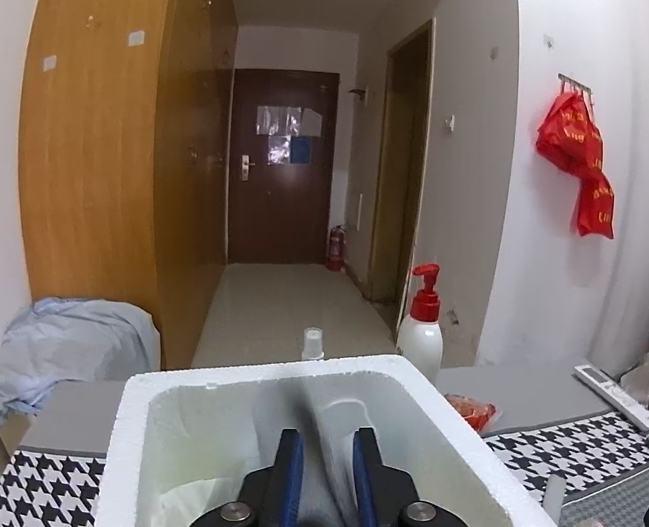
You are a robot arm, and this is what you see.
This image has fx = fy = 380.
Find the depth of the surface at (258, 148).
around 361.2 centimeters
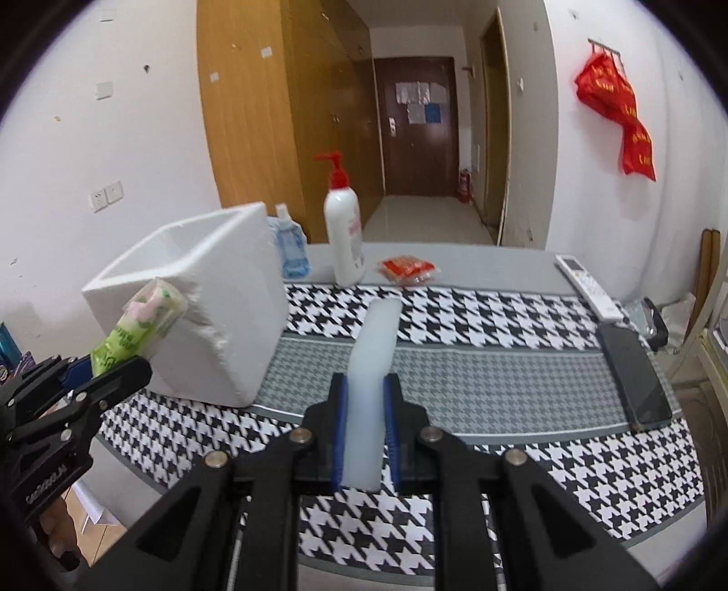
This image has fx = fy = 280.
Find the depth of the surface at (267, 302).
around 30.5 centimeters
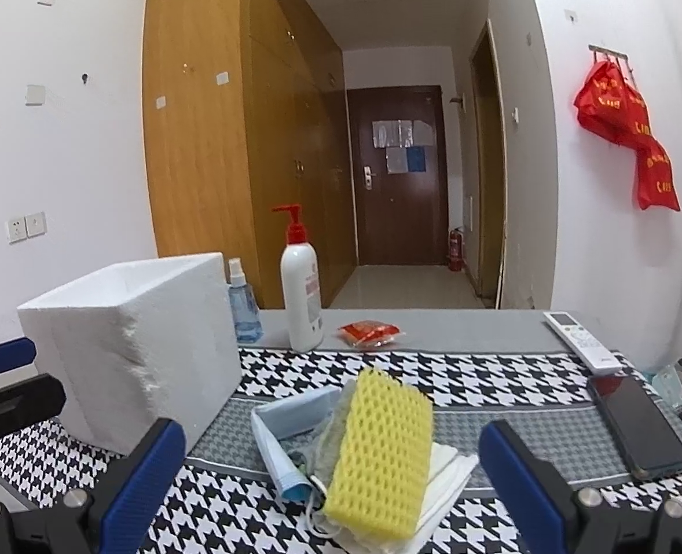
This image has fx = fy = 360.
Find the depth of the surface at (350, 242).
around 374.8 centimeters
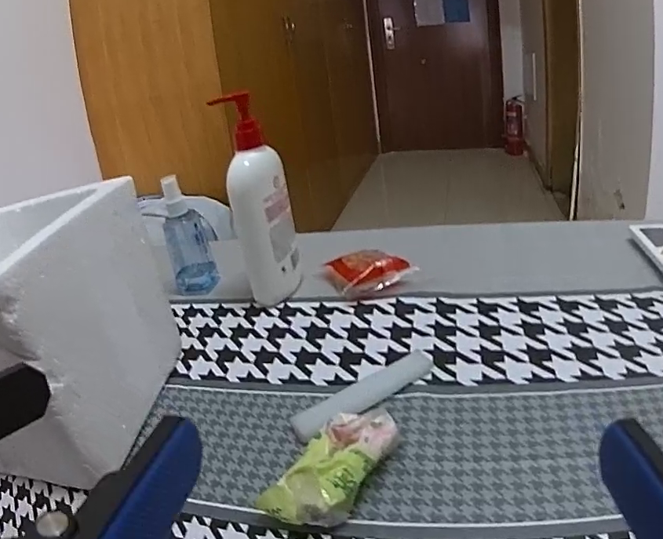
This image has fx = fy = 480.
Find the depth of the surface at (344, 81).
around 291.9 centimeters
